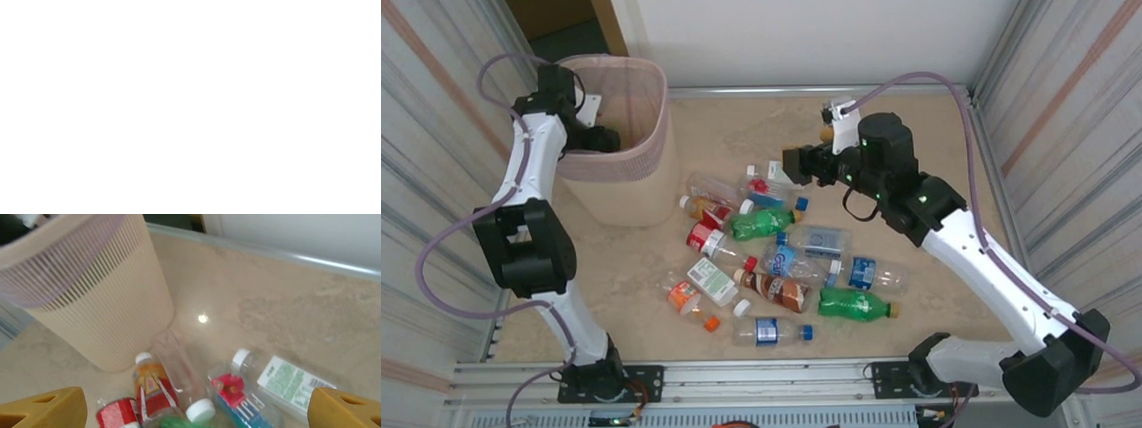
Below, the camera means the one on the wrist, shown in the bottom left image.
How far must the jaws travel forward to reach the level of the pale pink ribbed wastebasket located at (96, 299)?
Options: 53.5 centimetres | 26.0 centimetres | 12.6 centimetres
26.0 centimetres
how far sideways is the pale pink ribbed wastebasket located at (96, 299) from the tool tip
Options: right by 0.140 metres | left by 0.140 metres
left by 0.140 metres
